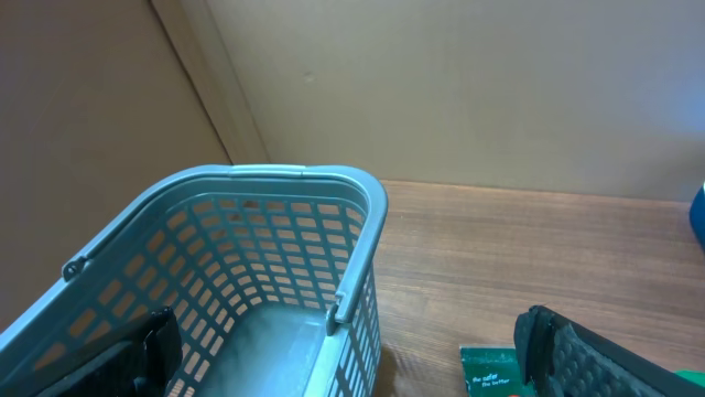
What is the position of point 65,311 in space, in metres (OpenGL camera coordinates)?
(-0.248, -0.097, -0.305)

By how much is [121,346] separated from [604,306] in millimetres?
584

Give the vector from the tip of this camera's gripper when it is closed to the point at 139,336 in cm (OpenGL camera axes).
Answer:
(-4.7, 0.3, 1.7)

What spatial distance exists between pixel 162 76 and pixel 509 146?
0.638 meters

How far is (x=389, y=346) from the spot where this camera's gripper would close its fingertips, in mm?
459

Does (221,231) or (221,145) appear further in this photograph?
(221,145)

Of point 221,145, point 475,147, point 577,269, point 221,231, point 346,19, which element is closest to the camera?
point 221,231

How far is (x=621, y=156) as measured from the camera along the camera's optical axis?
58.4 cm

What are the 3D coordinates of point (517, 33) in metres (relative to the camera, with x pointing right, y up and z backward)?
(0.242, 0.246, -0.526)

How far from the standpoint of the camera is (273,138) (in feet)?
2.889

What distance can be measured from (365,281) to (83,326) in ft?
0.957

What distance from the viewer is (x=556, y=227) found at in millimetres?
609

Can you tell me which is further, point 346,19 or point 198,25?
point 198,25

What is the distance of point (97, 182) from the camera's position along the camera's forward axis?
0.532 m

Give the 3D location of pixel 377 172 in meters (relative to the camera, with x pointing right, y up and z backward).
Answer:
(0.054, 0.061, -0.821)

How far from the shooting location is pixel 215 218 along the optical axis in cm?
46.3

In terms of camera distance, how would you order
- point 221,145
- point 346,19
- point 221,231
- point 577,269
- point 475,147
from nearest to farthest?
point 221,231 → point 577,269 → point 346,19 → point 475,147 → point 221,145

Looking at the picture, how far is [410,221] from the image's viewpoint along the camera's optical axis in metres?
0.703

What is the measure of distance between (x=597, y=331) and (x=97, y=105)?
773mm

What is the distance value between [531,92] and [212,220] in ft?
1.714

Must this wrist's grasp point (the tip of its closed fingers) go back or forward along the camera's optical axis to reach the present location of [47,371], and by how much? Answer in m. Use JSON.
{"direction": "back", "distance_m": 0.034}

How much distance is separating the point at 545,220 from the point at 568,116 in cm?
17.9

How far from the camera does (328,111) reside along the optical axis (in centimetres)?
75.9

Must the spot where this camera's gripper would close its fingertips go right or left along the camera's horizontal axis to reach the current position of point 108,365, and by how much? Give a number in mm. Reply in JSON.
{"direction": "left", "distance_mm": 47}

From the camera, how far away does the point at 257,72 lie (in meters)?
0.763

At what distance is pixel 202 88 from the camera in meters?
0.722

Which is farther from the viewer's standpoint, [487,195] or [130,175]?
[487,195]
